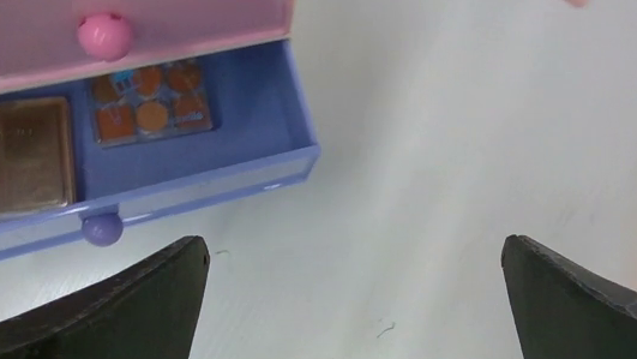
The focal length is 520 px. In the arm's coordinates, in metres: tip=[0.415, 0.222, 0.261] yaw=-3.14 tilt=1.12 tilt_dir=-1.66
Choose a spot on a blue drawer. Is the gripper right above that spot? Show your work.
Blue drawer: pixel (257, 77)
Spot straight below the gripper: (297, 281)
Error right in the image ≈ -0.034 m
Error up in the image ≈ 0.121 m
Image right, in the arm's axes = (cos(yaw), sin(yaw)) = (cos(-3.14), sin(-3.14)) = (-1.000, -0.002)
Image up, in the arm's axes = (-sin(yaw), cos(yaw)) = (0.002, -1.000)
Move = error right · image right + error up · image up = -0.034 · (-1.000, -0.002) + 0.121 · (0.002, -1.000) = (0.034, -0.121) m
Target = tip + move = (0.415, 0.222) + (0.034, -0.121) = (0.449, 0.101) m
Length of the move = √(0.034² + (-0.121)²) = 0.126 m
Lined up (within 0.02 m)? 0.126 ≥ 0.02, so no
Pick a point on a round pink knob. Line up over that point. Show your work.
Round pink knob: pixel (104, 29)
Spot straight below the gripper: (297, 281)
Error right in the image ≈ -0.087 m
Error up in the image ≈ 0.082 m
Image right, in the arm's axes = (cos(yaw), sin(yaw)) = (cos(-3.14), sin(-3.14)) = (-1.000, -0.002)
Image up, in the arm's axes = (-sin(yaw), cos(yaw)) = (0.002, -1.000)
Move = error right · image right + error up · image up = -0.087 · (-1.000, -0.002) + 0.082 · (0.002, -1.000) = (0.087, -0.082) m
Target = tip + move = (0.415, 0.222) + (0.087, -0.082) = (0.502, 0.140) m
Length of the move = √(0.087² + (-0.082)²) = 0.120 m
Lined up to begin with (within 0.02 m)? 0.120 ≥ 0.02, so no
